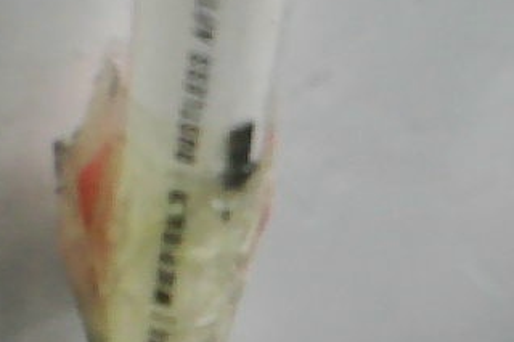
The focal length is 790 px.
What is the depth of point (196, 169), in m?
0.080
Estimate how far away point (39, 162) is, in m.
0.103
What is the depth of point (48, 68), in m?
0.096
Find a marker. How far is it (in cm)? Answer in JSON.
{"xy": [166, 166], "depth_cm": 8.0}
